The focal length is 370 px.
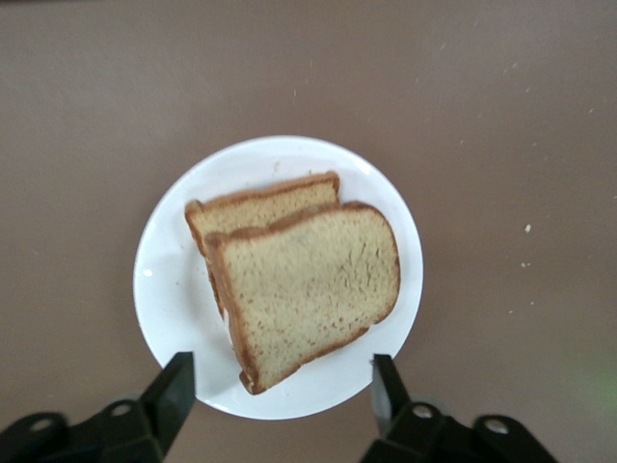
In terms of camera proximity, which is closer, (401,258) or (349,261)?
(349,261)

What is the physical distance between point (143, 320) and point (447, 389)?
0.295 meters

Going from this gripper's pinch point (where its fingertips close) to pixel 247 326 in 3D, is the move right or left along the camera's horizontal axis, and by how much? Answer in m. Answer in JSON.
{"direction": "left", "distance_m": 0.031}

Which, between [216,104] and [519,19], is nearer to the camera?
[216,104]

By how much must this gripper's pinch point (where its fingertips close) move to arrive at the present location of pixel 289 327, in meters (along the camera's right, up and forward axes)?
(-0.004, -0.006, 0.095)

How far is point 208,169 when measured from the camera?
0.265 meters

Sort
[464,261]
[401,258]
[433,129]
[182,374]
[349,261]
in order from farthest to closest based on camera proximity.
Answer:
[464,261] → [433,129] → [401,258] → [349,261] → [182,374]

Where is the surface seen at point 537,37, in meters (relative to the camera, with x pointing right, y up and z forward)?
(0.209, 0.181, 0.341)

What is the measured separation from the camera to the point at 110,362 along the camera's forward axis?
30.2 cm

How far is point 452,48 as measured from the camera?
0.326 m

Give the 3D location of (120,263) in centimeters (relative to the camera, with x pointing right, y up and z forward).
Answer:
(-15.0, -2.4, 29.3)

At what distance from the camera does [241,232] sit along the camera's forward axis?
25.5cm

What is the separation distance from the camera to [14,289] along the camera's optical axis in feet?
0.919

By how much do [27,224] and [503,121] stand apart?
1.343 ft

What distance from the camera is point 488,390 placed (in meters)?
0.384

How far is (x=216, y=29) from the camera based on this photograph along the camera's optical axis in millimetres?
284

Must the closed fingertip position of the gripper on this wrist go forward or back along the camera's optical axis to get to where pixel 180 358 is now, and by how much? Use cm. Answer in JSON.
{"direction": "back", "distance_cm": 1.8}

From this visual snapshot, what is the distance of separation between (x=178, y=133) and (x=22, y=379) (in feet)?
0.750

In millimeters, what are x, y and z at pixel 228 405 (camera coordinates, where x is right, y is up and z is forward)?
(-68, -141, 303)

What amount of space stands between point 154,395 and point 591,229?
435 millimetres

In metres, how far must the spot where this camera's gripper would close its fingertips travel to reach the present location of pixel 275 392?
0.165

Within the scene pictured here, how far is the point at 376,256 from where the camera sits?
0.286m

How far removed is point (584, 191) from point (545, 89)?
112 millimetres

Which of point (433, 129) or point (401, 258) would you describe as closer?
point (401, 258)

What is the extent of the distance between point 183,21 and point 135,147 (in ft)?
0.332

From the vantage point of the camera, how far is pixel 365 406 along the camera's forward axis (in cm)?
35.5

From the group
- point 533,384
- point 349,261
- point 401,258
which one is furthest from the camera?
point 533,384
